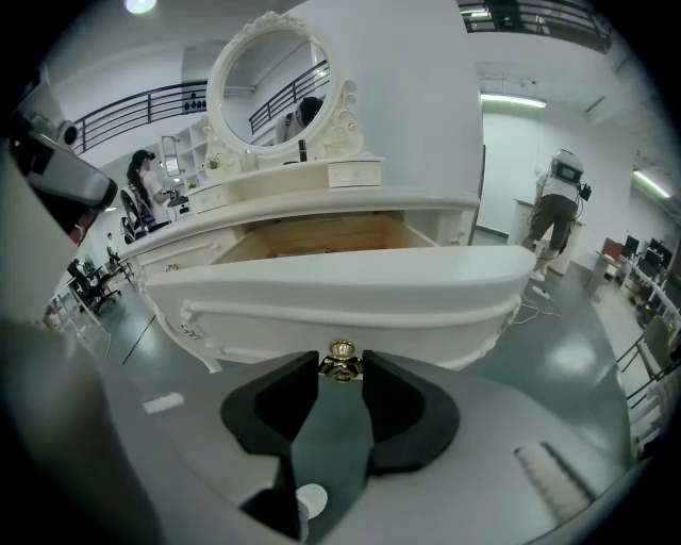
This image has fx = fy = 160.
Find a gold knob and give the pixel. (Use N/A if it's out of view.)
342,363
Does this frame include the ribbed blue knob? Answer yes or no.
No
